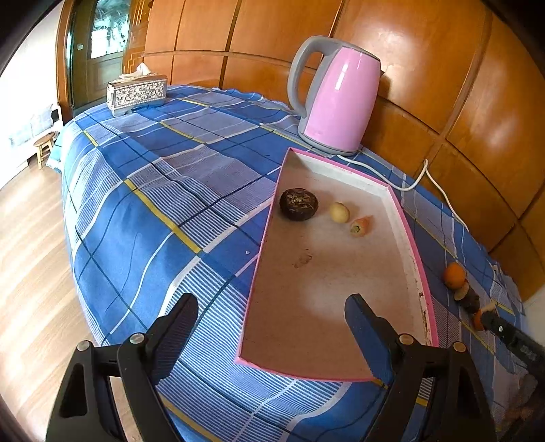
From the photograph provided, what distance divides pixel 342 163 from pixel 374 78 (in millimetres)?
198

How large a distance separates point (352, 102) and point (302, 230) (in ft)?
0.944

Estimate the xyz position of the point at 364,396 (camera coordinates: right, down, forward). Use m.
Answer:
(0.080, 0.137, 0.126)

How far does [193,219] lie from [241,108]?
0.432 meters

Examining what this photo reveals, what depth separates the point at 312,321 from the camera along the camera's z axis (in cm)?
16.1

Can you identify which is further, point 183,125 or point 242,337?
point 183,125

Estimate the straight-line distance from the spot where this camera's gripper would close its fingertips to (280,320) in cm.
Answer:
4.1

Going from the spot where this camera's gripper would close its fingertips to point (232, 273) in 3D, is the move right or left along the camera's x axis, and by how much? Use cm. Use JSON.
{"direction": "left", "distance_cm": 3.2}

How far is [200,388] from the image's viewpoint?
0.147 m

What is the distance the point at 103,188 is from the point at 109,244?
0.288 ft

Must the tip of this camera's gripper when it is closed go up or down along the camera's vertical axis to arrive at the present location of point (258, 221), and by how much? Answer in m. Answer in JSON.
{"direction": "up", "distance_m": 0.050}

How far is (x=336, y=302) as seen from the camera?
0.581 ft

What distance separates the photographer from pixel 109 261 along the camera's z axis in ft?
0.626

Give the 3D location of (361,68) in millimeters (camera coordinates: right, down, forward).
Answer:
(165, -307, 262)

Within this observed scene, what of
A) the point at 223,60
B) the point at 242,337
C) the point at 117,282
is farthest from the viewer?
the point at 223,60

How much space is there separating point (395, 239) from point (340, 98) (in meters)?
0.272

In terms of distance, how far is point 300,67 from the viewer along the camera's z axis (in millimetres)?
286

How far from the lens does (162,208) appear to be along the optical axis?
20.5 centimetres

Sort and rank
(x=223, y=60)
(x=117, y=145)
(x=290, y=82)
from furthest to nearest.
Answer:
(x=223, y=60)
(x=290, y=82)
(x=117, y=145)

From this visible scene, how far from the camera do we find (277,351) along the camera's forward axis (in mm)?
139

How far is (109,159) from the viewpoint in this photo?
0.799ft

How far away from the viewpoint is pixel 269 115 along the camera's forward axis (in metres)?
0.484

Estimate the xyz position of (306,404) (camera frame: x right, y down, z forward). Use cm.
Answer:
(3.1, 14.3, 13.4)

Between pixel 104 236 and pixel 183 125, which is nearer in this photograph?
pixel 104 236

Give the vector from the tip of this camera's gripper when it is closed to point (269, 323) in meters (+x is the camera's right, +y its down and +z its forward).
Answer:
(0.000, 0.032, 0.022)

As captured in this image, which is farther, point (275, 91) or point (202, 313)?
point (275, 91)

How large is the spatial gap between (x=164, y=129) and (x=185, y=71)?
0.636 m
